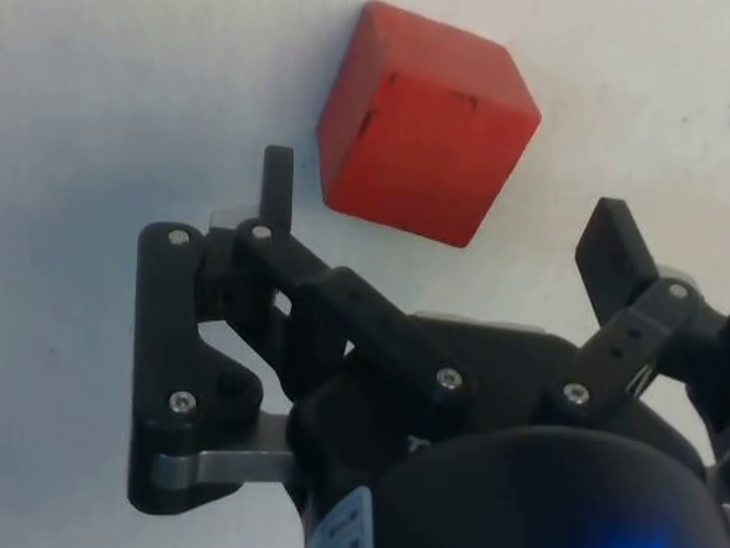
[request] How far back from the lens is the spot at pixel (152, 157)?
(A) 127.5 centimeters
(B) 63.1 centimeters
(C) 15.4 centimeters
(D) 31.2 centimeters
[reply] D
[request] How far back from the lens is the spot at pixel (454, 243)?
(A) 28.3 centimeters
(B) 13.6 centimeters
[reply] A
[request] Which sits in front relative to the camera, the spot at pixel (104, 256) or the spot at pixel (117, 450)?
(A) the spot at pixel (117, 450)
(B) the spot at pixel (104, 256)
[reply] B
[request] How far is the spot at pixel (78, 37) located from the spot at pixel (120, 306)?
(A) 23.3 centimeters
(B) 104.3 centimeters
(C) 49.3 centimeters
(D) 11.0 centimeters
[reply] D
[request] Give me the depth of the spot at pixel (78, 37).
(A) 28.5 centimeters
(B) 13.4 centimeters
(C) 6.3 centimeters
(D) 3.0 centimeters
[reply] A
[request] Estimate the camera's range to the spot at pixel (120, 306).
(A) 121.3 centimeters
(B) 35.1 centimeters
(C) 225.7 centimeters
(D) 65.2 centimeters
[reply] B
